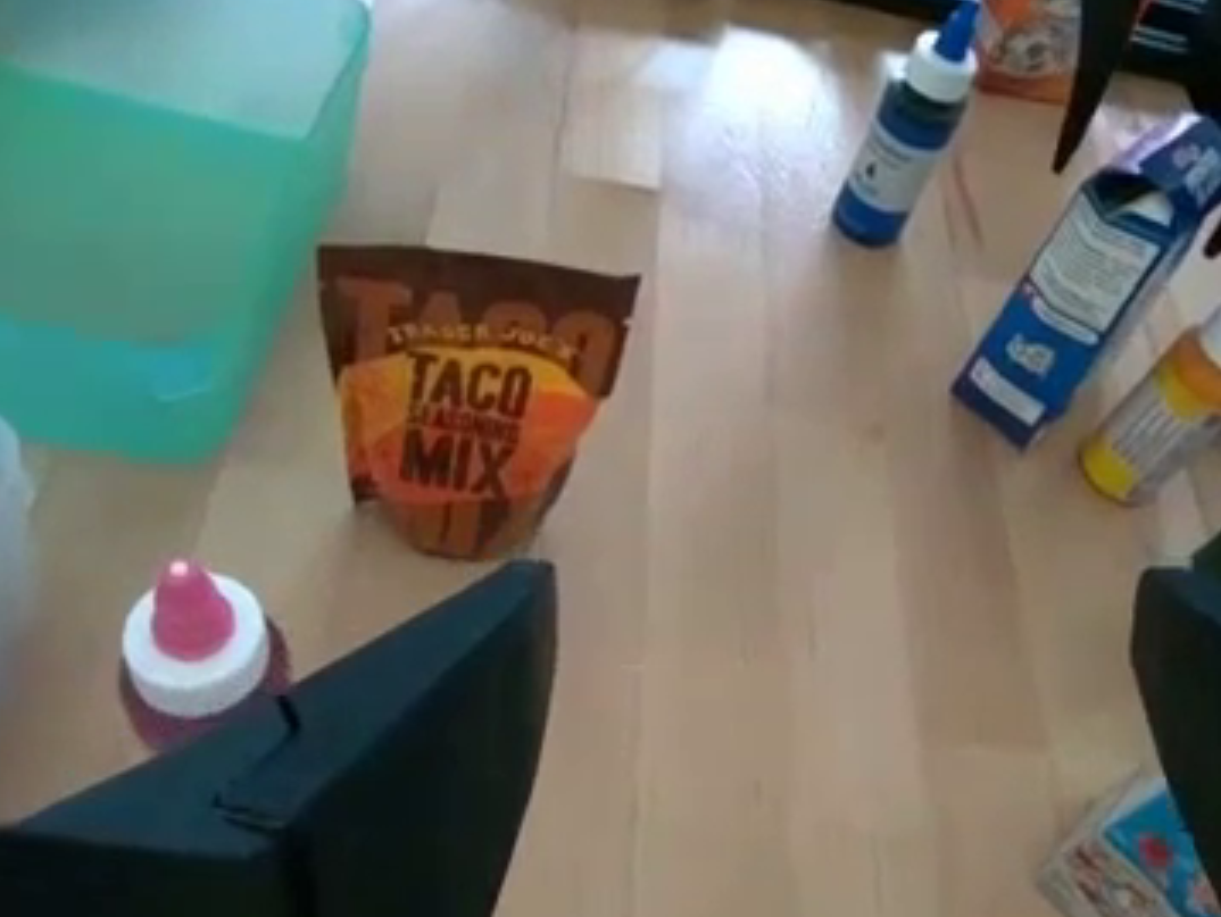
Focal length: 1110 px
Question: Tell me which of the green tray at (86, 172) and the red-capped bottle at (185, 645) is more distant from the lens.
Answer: The green tray

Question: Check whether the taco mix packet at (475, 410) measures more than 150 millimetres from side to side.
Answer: No

